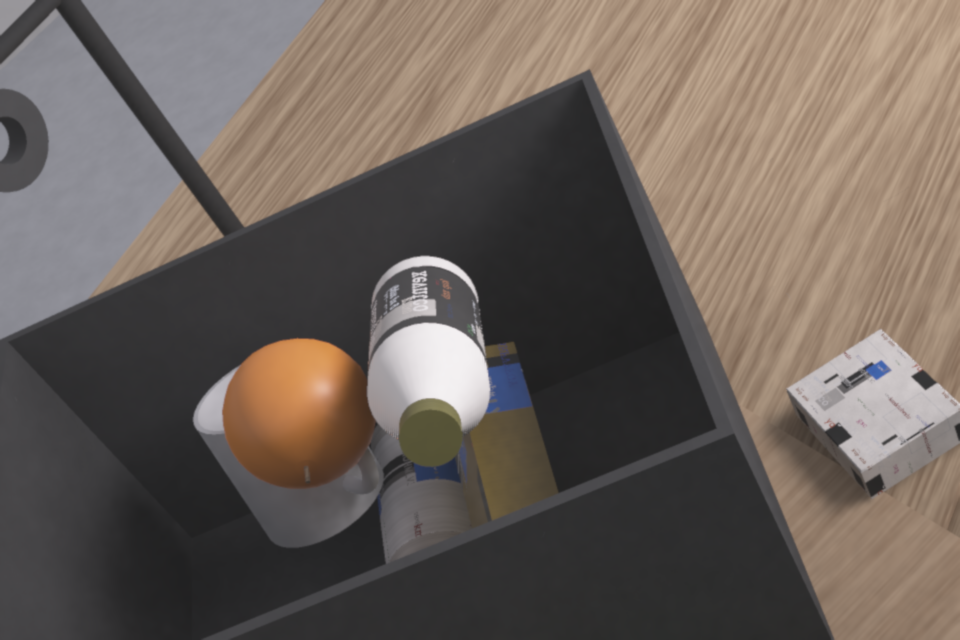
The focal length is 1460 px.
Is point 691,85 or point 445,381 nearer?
point 445,381

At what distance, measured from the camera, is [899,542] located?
80.6 cm

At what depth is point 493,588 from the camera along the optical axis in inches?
26.03

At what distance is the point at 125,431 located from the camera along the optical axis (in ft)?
3.16

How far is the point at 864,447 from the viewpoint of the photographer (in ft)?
2.71

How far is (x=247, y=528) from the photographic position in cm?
102.3

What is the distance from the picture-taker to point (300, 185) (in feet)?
4.27

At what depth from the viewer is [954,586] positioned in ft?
2.54

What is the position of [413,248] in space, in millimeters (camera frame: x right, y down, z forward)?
(-41, -44, 901)

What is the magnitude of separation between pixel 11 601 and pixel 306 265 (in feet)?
0.86

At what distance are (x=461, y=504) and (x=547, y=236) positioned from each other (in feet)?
0.57

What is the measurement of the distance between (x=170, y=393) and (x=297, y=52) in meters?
0.61

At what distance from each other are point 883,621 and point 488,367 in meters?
0.26

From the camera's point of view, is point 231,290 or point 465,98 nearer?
point 231,290

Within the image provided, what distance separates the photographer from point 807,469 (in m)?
0.86

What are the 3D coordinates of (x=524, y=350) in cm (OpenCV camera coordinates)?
(3.0, 2.0, 97.0)

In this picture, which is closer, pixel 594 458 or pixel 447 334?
pixel 447 334
